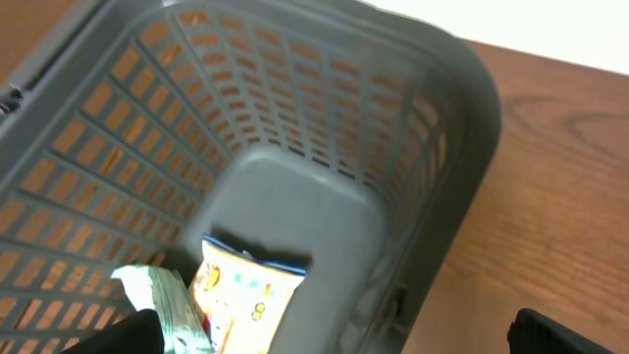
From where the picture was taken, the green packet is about 36.7 centimetres away.
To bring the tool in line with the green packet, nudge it left.
